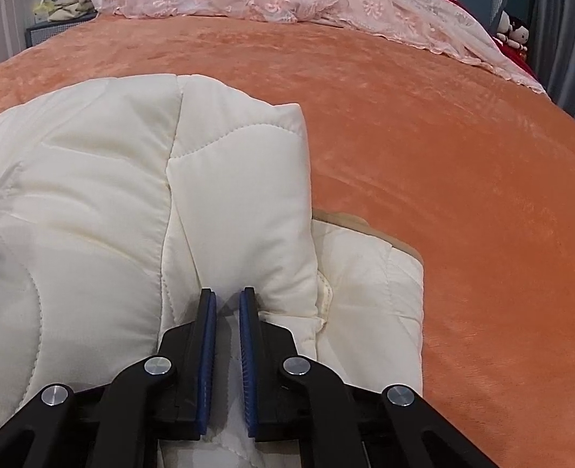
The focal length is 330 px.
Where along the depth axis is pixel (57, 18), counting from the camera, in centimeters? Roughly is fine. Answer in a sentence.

Pixel (57, 18) lies at roughly 103cm from the camera.

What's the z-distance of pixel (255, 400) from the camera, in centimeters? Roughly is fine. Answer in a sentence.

The camera sees pixel (255, 400) at a depth of 7cm.

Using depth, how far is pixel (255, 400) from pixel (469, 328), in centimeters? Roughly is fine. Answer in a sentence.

The Euclidean distance from pixel (255, 400) to pixel (469, 328) measures 15cm.

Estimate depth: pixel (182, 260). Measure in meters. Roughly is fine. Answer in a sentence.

In this image, the depth of pixel (182, 260) is roughly 0.11m.

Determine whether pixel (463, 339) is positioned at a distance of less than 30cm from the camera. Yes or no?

yes

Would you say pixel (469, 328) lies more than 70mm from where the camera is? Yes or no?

yes

